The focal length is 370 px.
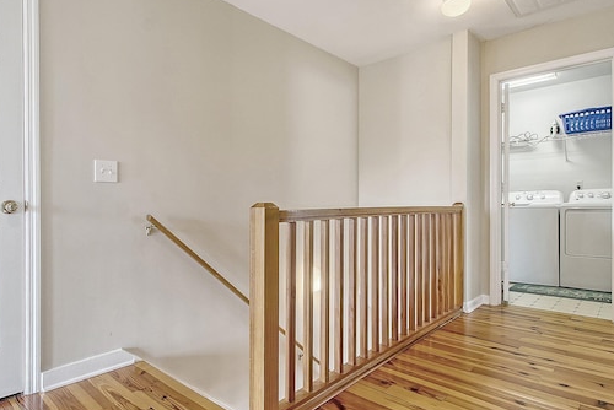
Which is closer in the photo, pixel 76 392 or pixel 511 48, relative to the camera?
pixel 76 392

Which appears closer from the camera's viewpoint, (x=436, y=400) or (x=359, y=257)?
(x=436, y=400)

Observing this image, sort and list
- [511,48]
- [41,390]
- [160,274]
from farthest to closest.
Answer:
[511,48] → [160,274] → [41,390]

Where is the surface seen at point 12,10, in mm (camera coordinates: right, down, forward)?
(-1357, -894, 1652)

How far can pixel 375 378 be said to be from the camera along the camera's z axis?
6.16ft

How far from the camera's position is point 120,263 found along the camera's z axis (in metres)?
1.95

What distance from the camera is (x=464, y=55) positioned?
322 centimetres

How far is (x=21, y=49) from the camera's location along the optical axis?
166 cm

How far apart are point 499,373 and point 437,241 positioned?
3.31ft

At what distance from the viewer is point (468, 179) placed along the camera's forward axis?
3.19 m

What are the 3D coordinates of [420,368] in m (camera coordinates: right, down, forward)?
(0.61, 0.90, 2.01)

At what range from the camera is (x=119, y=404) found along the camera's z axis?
60.9 inches

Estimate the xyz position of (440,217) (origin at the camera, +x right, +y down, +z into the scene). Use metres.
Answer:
(0.97, 0.10, 2.80)

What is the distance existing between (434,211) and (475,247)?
0.89 metres

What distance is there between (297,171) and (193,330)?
1.60 meters

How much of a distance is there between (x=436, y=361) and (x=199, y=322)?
147 cm

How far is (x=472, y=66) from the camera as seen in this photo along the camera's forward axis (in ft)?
10.8

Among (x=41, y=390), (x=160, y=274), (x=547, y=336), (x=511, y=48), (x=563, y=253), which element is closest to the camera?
(x=41, y=390)

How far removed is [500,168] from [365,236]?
6.52 ft

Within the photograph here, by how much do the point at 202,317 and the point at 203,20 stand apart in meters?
1.97

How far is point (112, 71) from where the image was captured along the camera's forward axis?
1965 millimetres

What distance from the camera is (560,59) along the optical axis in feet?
10.2

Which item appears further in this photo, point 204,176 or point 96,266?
point 204,176
